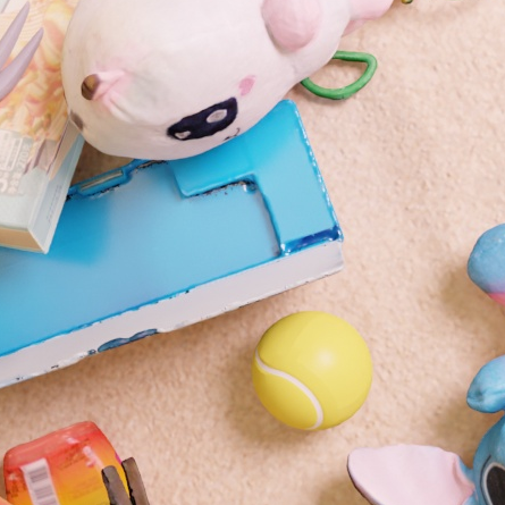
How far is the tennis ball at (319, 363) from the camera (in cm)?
57.1
